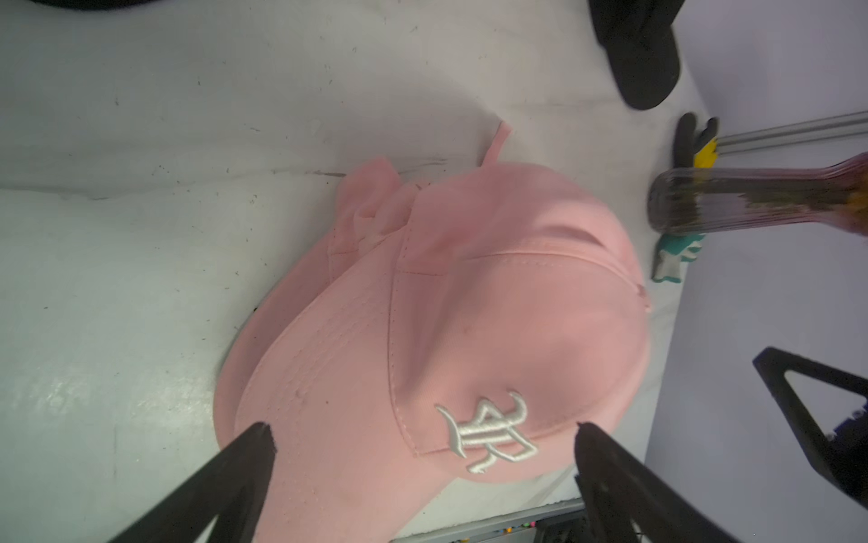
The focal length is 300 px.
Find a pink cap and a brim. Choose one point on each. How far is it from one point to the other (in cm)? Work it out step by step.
Pink cap: pixel (432, 259), depth ≈ 16.2 cm
Brim: pixel (351, 485), depth ≈ 16.2 cm
Difference across the image ≈ 12.1 cm
Depth difference = 16.2 - 16.2 = 0.0 cm
Total distance = √(difference across the image² + depth difference²) = √(12.1² + 0.0²) = 12.1 cm
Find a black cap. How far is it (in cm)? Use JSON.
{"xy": [631, 23], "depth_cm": 34.6}
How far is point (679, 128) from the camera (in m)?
0.537
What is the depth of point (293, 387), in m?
0.164
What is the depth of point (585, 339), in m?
0.144
